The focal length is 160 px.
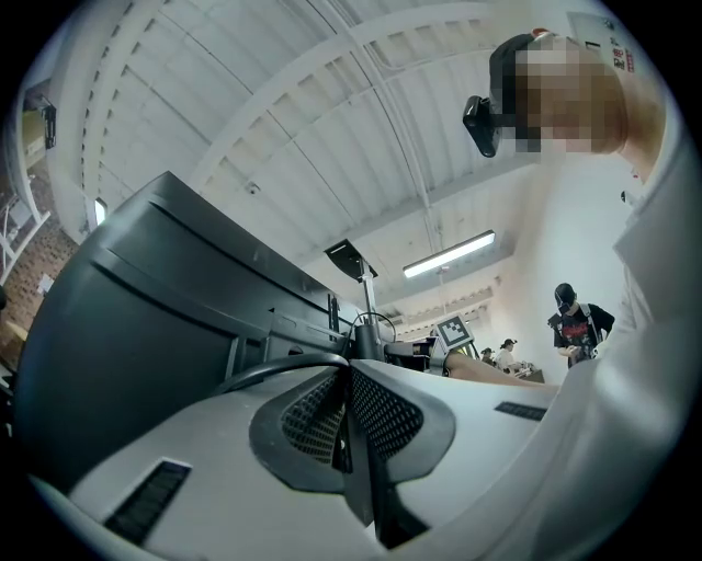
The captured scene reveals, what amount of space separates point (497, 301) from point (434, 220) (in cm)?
350.2

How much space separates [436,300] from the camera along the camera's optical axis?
385.7cm

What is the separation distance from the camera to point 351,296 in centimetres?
322.2

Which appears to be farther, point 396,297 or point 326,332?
point 396,297

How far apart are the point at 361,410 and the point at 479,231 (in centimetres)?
291.2

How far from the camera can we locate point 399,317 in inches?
157.69

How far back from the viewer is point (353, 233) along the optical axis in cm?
189.2

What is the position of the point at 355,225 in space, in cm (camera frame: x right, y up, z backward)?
(8.2, 59.6, -190.3)

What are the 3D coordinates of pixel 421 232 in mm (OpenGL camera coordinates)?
(974, 574, -2078)

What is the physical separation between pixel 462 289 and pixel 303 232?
3780 millimetres

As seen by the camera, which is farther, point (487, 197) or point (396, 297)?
point (396, 297)

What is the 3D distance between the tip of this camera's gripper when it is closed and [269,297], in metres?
0.28

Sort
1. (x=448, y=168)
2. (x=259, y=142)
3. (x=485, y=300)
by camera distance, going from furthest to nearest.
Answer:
(x=485, y=300)
(x=448, y=168)
(x=259, y=142)

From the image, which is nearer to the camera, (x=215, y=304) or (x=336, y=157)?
(x=215, y=304)

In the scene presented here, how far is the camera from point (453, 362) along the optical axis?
0.900 ft

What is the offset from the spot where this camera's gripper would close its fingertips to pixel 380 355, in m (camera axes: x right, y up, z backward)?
(0.058, -0.117, -0.218)

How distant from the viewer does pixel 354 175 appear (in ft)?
4.64

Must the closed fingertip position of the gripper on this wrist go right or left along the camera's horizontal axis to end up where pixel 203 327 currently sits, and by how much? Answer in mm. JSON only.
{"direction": "left", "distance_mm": 221}

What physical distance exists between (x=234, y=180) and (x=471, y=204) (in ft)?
8.73

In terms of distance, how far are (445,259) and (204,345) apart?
219.6 centimetres

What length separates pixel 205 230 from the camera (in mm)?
255

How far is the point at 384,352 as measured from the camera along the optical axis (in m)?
0.36

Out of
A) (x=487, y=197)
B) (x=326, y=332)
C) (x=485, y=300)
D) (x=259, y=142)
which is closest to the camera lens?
(x=326, y=332)

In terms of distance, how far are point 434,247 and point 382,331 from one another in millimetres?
1960

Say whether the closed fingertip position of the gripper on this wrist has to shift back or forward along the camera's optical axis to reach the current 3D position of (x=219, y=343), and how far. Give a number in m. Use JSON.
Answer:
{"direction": "forward", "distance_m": 0.092}

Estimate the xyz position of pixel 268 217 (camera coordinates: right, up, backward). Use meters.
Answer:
(-0.892, 0.643, -1.670)

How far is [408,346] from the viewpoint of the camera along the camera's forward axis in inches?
13.47
